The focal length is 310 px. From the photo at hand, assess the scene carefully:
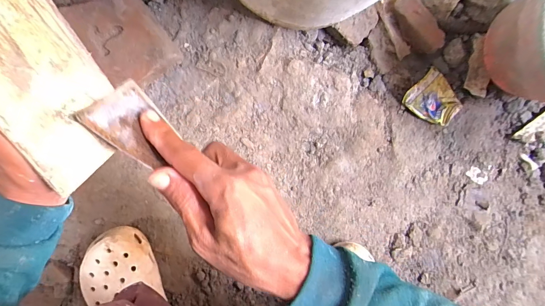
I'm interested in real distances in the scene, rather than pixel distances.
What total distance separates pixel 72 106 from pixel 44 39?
0.045m

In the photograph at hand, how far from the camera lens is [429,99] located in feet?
1.652

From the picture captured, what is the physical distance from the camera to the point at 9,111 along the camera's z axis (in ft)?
0.603

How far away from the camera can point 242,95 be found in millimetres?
484

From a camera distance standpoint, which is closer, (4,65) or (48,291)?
(4,65)

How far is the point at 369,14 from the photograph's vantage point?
0.484 metres

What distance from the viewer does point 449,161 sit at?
54.3 centimetres

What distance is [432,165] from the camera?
1.750ft

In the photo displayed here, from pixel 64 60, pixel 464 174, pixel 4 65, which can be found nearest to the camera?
pixel 4 65

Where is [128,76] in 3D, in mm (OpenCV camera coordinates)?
(-206, -110, 442)

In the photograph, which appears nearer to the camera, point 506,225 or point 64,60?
point 64,60

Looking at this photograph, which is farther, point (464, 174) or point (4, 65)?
point (464, 174)

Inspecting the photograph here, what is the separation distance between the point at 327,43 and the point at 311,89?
8.7cm

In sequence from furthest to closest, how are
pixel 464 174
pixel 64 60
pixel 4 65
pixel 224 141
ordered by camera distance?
pixel 464 174, pixel 224 141, pixel 64 60, pixel 4 65

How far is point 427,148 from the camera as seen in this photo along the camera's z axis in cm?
52.7

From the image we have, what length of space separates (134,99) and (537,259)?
70.8 cm

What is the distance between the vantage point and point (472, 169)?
55.1cm

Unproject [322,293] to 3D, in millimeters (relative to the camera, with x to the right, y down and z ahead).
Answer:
(37, 104, 230)

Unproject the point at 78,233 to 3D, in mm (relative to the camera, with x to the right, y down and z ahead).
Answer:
(-312, 129, 500)

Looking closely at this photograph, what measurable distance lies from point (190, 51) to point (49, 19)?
0.289 meters

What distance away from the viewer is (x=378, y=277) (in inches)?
9.78

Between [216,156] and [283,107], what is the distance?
25.1 centimetres

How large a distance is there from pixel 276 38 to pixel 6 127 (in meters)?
0.373
